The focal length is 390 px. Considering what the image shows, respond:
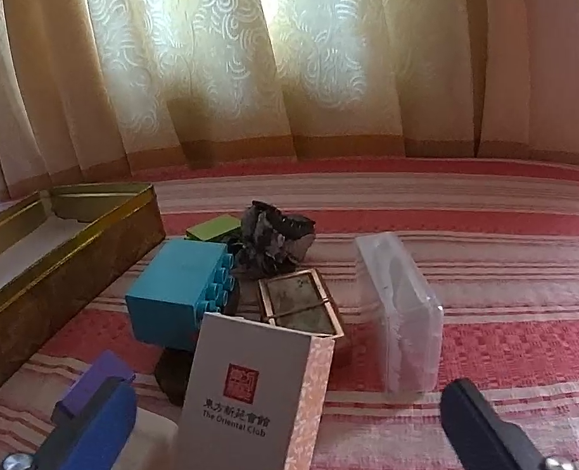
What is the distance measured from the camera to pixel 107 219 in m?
0.282

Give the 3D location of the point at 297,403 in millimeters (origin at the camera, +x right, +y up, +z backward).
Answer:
(2, -50, -107)

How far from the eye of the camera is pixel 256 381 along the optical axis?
113mm

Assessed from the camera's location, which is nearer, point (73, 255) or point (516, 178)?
point (73, 255)

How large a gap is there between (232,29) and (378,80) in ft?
0.645

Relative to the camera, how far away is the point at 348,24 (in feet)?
1.423

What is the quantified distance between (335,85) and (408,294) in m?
0.393

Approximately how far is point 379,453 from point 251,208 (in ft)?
0.538

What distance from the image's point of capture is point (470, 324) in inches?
8.26

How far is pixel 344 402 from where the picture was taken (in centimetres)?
17.0

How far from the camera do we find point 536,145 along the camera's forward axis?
485mm

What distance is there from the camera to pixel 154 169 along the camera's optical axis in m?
0.561

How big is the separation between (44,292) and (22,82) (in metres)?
0.468

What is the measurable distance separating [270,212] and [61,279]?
155 mm

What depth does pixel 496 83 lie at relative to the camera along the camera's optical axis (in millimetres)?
445

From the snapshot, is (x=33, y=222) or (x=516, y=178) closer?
(x=33, y=222)

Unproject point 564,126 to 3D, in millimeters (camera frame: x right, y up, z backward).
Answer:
(408, 172, -459)

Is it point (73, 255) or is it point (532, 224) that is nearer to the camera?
point (73, 255)

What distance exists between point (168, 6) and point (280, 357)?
0.554 meters

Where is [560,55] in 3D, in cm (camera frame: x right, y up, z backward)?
(37.7, 26.4, -40.6)

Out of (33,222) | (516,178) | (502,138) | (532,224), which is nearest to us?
(532,224)

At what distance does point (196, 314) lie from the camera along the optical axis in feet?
0.604

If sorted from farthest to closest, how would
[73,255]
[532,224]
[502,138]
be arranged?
1. [502,138]
2. [532,224]
3. [73,255]
